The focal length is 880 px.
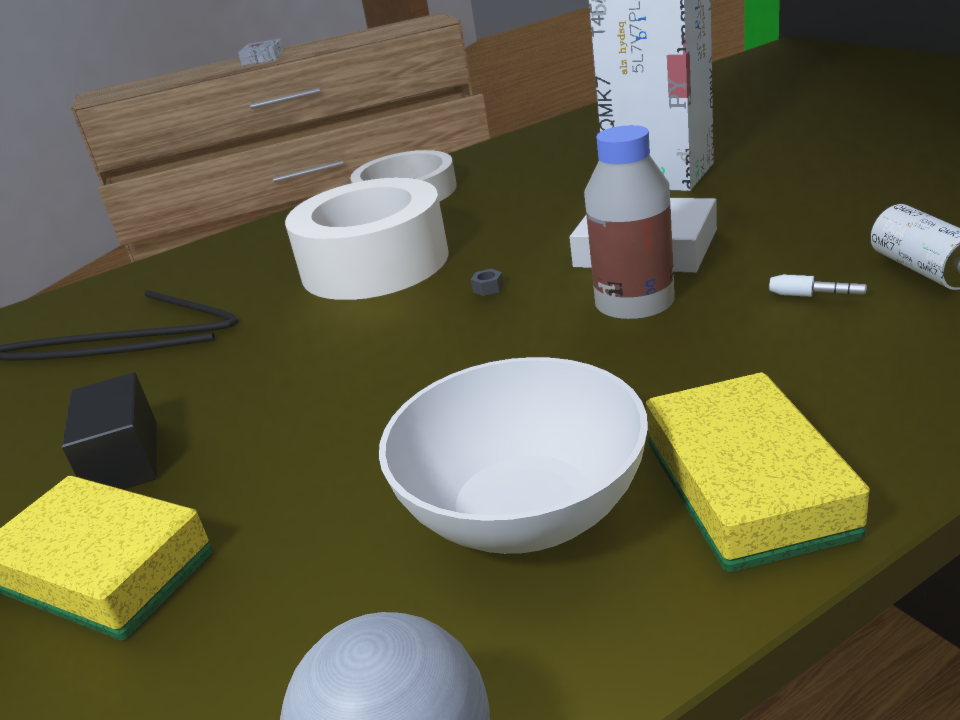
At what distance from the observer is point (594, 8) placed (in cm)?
66.5

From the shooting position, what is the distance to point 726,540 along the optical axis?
347mm

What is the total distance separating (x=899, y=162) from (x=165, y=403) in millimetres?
574

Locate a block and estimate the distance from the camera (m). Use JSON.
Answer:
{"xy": [111, 433], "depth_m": 0.455}

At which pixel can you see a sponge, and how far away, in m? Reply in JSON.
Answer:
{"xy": [100, 554], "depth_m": 0.385}

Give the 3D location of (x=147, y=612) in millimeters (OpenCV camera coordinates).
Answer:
(-146, 111, 384)

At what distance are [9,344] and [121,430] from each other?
25.0 centimetres

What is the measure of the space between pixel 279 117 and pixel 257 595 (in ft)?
5.859

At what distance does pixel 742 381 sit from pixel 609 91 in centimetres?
35.3

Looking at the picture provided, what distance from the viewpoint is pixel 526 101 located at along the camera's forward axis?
3994 mm

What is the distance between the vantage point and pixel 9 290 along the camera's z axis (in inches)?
111.44

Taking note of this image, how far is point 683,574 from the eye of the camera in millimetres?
360

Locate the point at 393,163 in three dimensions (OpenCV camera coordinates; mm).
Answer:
(-82, -185, 827)

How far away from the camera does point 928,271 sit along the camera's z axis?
51.4 cm

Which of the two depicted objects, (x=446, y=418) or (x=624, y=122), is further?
(x=624, y=122)

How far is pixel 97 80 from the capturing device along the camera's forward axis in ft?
9.937

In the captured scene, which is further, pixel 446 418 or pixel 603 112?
pixel 603 112

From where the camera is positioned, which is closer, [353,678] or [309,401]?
[353,678]

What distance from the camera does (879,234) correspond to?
546 millimetres
